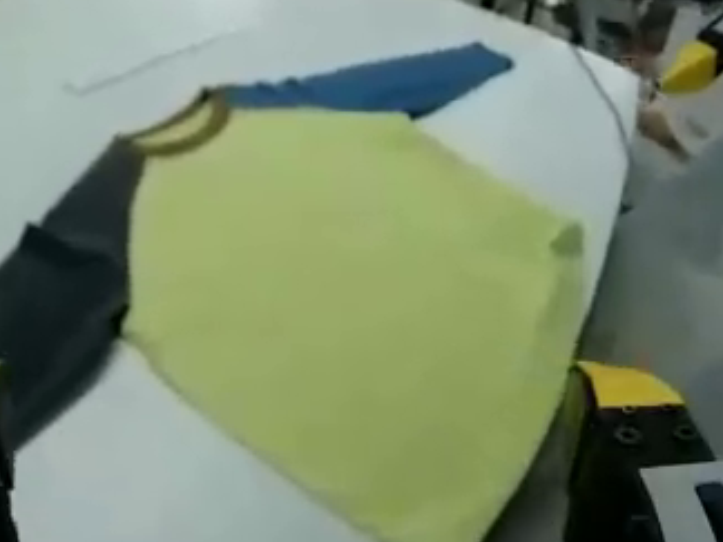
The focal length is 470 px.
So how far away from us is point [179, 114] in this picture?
approx. 447 mm
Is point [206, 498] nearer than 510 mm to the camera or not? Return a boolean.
true
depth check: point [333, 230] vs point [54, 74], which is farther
point [54, 74]
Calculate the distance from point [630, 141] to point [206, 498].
approx. 619 mm
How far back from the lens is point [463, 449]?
approx. 271 mm
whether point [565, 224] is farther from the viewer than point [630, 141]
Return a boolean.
false
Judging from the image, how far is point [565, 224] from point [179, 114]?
approx. 394 mm
